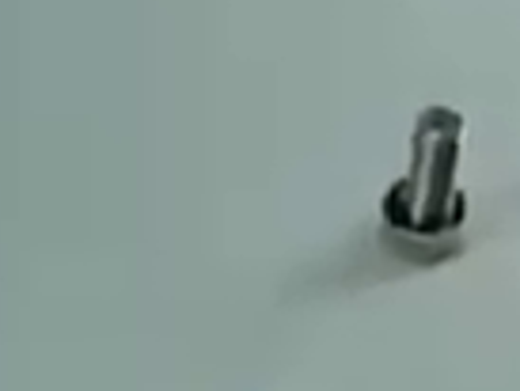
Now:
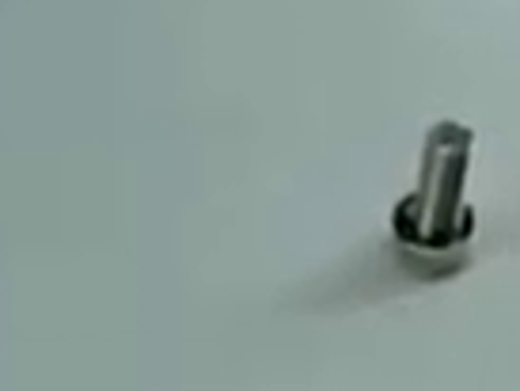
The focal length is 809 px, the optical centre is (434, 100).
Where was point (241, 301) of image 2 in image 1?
[232, 289]
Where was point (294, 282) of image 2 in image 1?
[285, 269]
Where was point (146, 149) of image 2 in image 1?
[136, 137]
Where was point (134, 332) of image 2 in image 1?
[125, 320]
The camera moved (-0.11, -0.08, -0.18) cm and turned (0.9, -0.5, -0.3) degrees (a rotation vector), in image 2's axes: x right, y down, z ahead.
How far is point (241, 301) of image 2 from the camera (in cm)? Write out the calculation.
Match in image 1: (232, 289)
Lens distortion: too large to triangulate
Estimated depth: about 32.6 cm
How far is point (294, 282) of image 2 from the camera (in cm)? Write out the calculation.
Match in image 1: (285, 269)
Lens distortion: too large to triangulate
Estimated depth: about 33.7 cm
